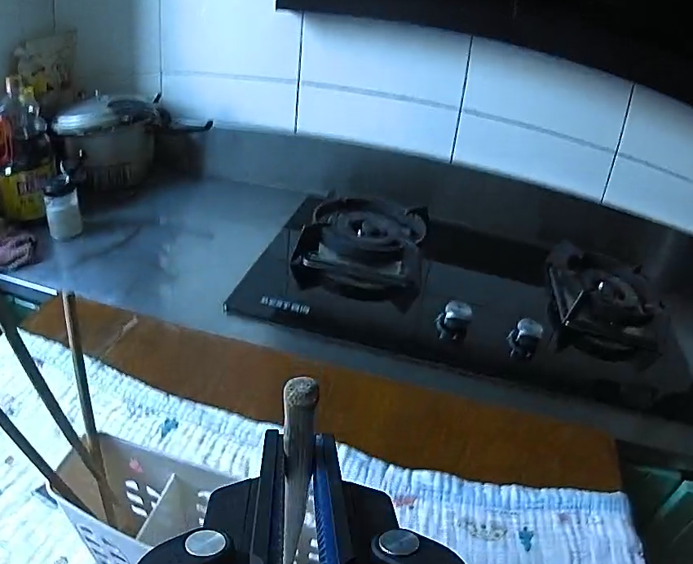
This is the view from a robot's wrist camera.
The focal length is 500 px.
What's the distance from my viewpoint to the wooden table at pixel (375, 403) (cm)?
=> 56.0 centimeters
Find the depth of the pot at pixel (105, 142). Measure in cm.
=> 90.1 centimeters
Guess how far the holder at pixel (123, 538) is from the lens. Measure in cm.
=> 23.7 centimeters
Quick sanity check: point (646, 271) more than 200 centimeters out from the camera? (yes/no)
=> No
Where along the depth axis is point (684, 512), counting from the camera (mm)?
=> 563 millimeters
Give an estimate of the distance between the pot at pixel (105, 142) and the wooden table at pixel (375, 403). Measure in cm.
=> 74.7 centimeters
